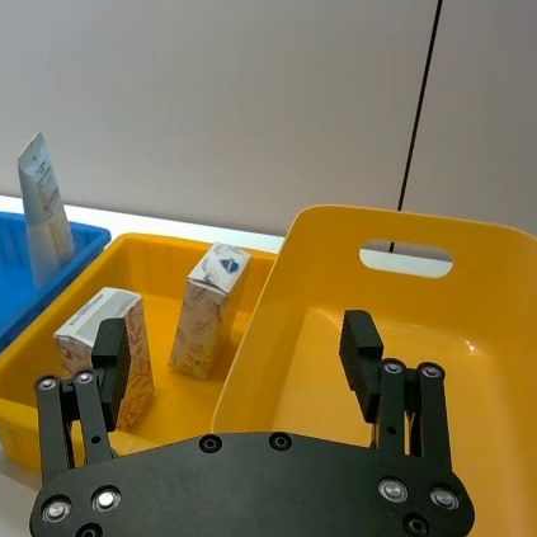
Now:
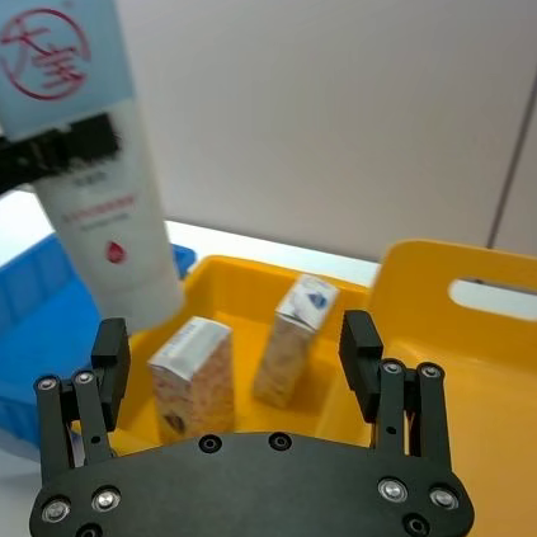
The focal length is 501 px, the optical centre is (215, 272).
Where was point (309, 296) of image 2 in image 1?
[221, 262]
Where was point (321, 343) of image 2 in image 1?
[237, 313]
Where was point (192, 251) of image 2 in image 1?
[107, 231]
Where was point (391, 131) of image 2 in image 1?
[299, 103]
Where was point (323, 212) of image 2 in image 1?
[239, 188]
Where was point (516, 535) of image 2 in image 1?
hidden
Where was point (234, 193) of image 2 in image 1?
[150, 173]
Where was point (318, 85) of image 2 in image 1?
[226, 59]
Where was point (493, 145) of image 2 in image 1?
[393, 114]
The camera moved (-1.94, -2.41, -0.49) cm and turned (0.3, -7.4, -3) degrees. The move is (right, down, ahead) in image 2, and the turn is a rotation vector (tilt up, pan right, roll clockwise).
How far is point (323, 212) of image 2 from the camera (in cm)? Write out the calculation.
Same point in image 1: (239, 188)
Lens distortion: small
With the camera's turn undone = (239, 188) rotated by (-0.3, 7.4, 3) degrees = (309, 193)
Shift in y = 193 - 212 = -19 px
Pixels from centre = 193 - 272 = -79 px
Depth = (focal length * move down - pixels from centre * move ahead) / shift = (501 * (-2.41) - (-79) * (-0.49)) / (-19) = (-1207.41 - 38.71) / (-19) = -1246.12 / (-19) = 65.6 cm
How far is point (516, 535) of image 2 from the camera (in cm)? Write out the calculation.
Same point in image 1: hidden, so can't triangulate
Estimated depth ~ 34.8 cm
